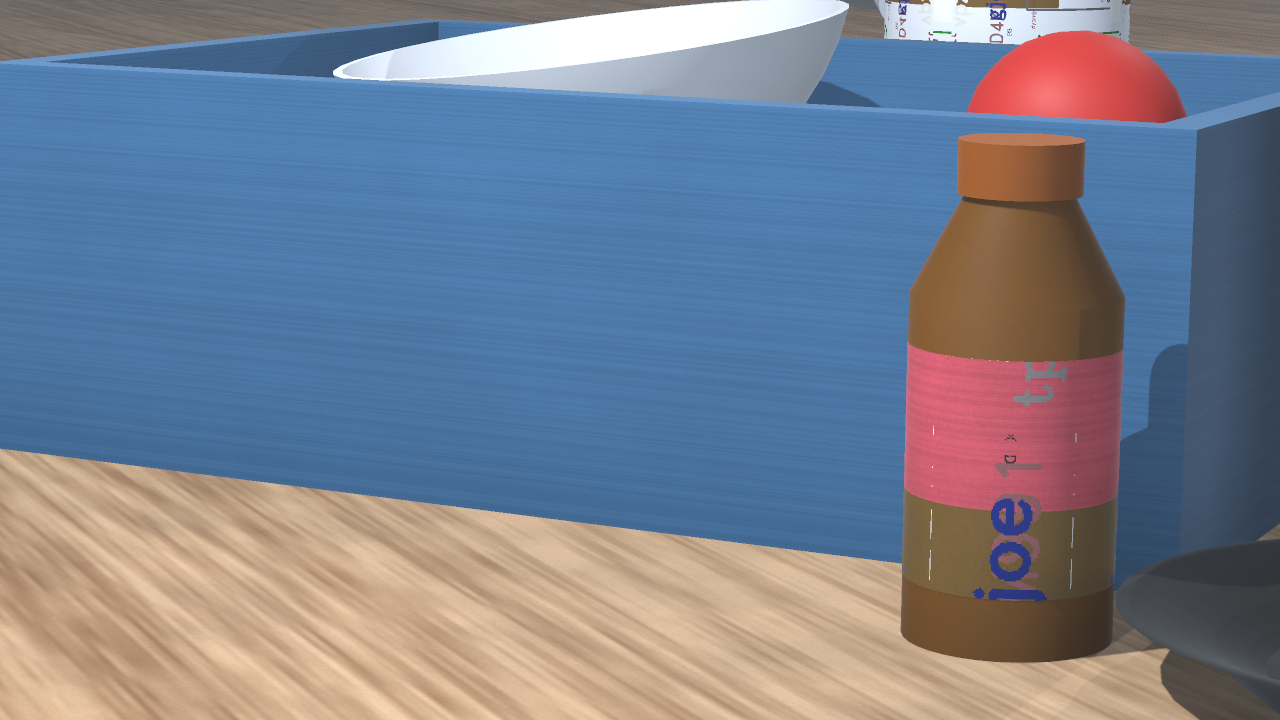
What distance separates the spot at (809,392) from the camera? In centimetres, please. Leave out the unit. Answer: 81
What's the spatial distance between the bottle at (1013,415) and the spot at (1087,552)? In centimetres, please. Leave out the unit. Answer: 4
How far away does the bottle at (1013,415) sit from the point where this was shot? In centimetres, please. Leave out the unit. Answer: 70
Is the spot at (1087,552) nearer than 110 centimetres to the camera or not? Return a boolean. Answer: True
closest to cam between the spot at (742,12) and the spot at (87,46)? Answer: spot at (742,12)
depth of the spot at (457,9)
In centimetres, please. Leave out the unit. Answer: 318
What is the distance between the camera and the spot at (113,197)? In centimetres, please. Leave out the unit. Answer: 90
